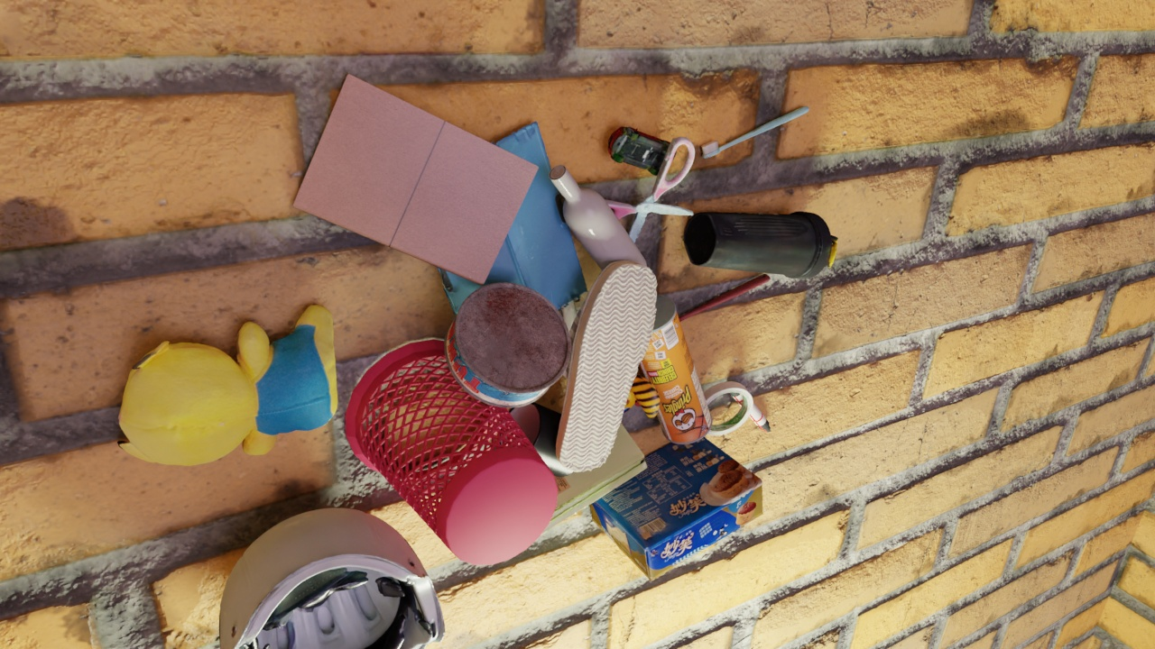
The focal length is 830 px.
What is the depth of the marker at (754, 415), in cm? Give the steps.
Edge pixels: (734, 394), (769, 432)
True size across the view ≈ 8.2 cm
Apparent size = √((769 − 734)² + (432 − 394)²) = 52 px
Depth = focal length × true size ÷ apparent size = 830 × 8.2 ÷ 52 = 130.9 cm
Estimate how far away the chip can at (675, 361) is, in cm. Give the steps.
Edge pixels: (656, 299), (702, 438)
True size across the view ≈ 20.3 cm
Apparent size = √((702 − 656)² + (438 − 299)²) = 146 px
Depth = focal length × true size ÷ apparent size = 830 × 20.3 ÷ 146 = 115.4 cm
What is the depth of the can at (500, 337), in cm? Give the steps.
Edge pixels: (444, 343), (570, 343)
True size across the view ≈ 13.6 cm
Apparent size = 570 − 444 = 126 px
Depth = focal length × true size ÷ apparent size = 830 × 13.6 ÷ 126 = 89.6 cm
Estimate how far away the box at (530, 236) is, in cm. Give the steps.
Edge pixels: (533, 121), (533, 289)
True size across the view ≈ 19.0 cm
Apparent size = 289 − 121 = 168 px
Depth = focal length × true size ÷ apparent size = 830 × 19.0 ÷ 168 = 93.9 cm
